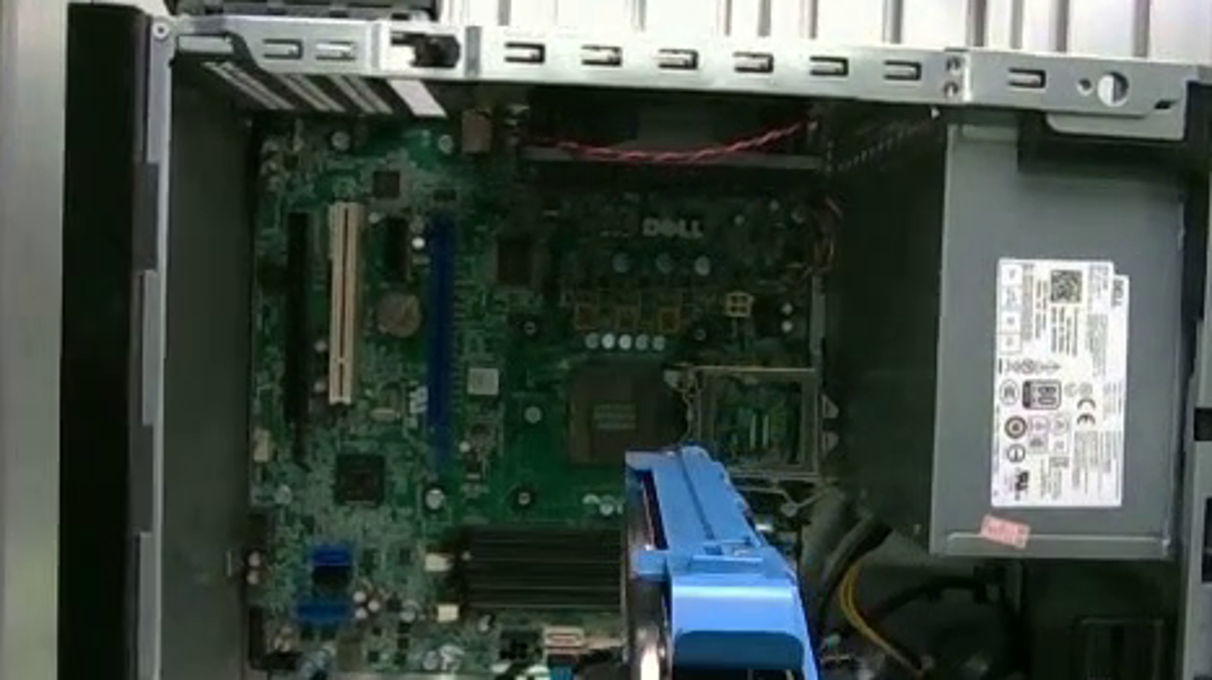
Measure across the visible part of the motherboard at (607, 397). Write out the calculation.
Actual size ~ 24.9 cm
Edge pixels: (253, 391), (827, 402)
Size in pixels = sqrt((827 - 253)**2 + (402 - 391)**2) = 574 px
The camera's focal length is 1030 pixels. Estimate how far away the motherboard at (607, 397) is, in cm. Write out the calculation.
Depth = focal length * actual size / size in pixels = 1030 * 24.9 / 574 = 44.7 cm
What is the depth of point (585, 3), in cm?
46.7
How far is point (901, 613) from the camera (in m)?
0.476
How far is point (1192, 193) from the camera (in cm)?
31.8
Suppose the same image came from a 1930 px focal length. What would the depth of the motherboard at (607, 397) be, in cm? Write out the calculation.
Depth = focal length * actual size / size in pixels = 1930 * 24.9 / 574 = 83.7 cm
